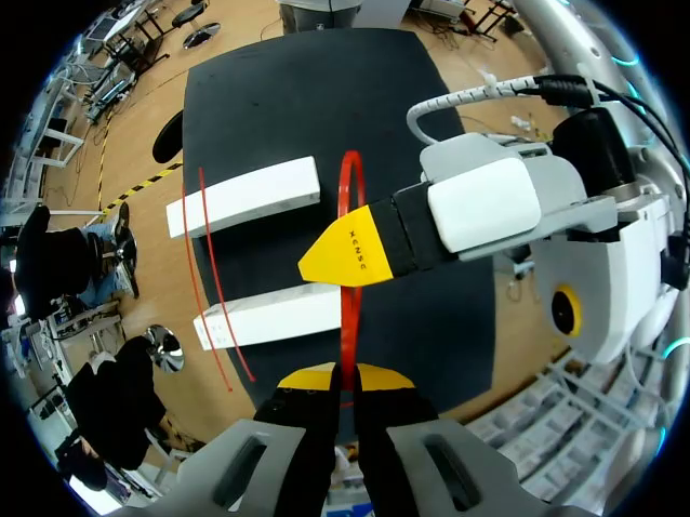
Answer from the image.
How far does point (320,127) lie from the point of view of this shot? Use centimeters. 43.6 cm.
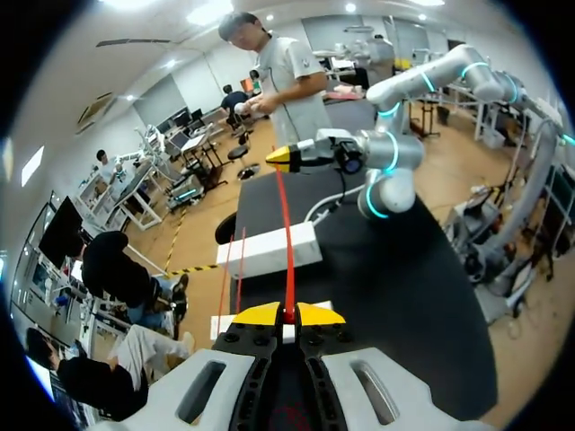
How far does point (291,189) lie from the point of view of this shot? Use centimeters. 78.4 cm.
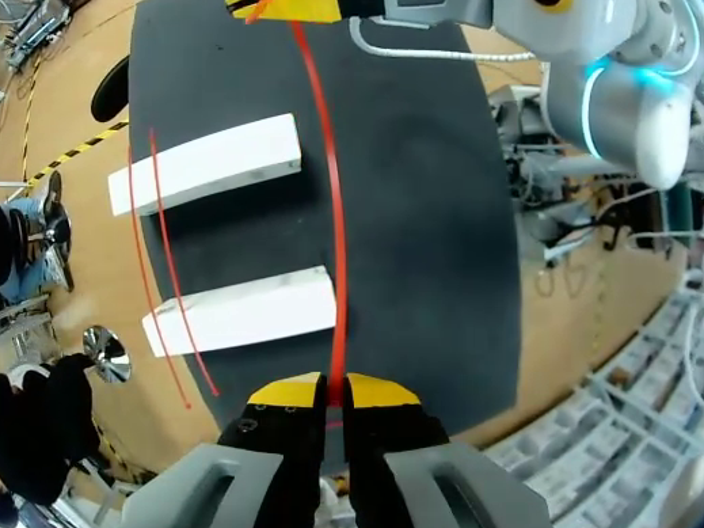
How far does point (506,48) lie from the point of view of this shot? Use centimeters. 122.1 cm.
